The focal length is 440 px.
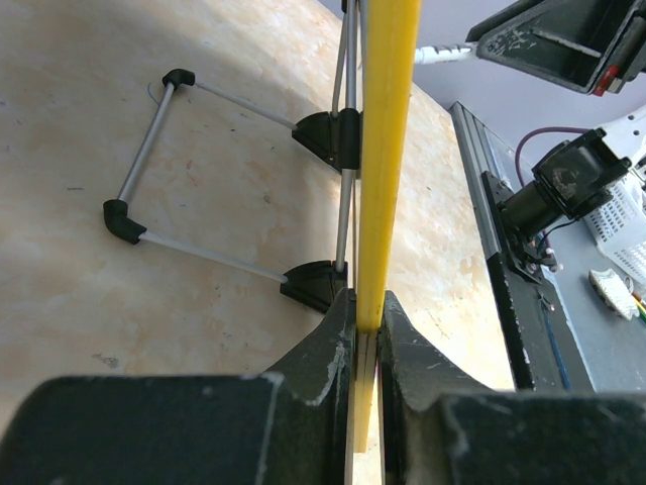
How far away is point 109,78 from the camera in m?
0.288

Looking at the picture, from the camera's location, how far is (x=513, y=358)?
1.348 ft

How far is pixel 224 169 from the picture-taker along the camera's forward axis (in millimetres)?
305

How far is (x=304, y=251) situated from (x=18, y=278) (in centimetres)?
16.2

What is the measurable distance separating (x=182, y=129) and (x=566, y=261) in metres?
0.603

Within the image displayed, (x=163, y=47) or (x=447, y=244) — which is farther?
(x=447, y=244)

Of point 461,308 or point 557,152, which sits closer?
point 461,308

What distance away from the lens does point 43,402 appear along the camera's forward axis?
0.116 feet

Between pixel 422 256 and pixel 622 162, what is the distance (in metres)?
0.275

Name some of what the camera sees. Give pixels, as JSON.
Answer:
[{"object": "wire stand", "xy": [145, 149]}]

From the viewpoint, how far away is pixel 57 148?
0.778 feet

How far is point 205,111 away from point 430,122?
40.3 centimetres

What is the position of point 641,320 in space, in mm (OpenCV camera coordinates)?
(579, 142, 732)

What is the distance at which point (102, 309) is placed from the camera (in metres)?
0.204

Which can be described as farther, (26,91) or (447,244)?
(447,244)

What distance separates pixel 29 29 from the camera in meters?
0.272

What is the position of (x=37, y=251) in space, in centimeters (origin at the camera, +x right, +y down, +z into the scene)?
(-12.4, 0.4, 20.2)

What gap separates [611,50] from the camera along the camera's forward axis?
0.250m
